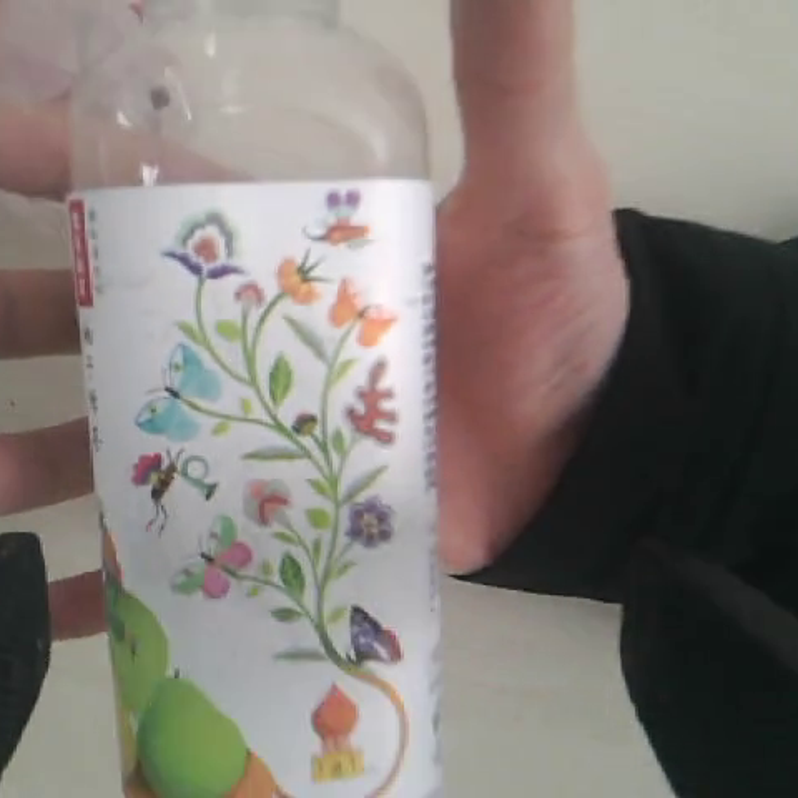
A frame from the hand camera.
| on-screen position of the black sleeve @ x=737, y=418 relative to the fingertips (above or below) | above |
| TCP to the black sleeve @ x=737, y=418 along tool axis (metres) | 0.045 |
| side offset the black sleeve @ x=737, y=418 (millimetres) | right by 77 |
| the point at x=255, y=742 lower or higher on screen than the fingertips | lower |
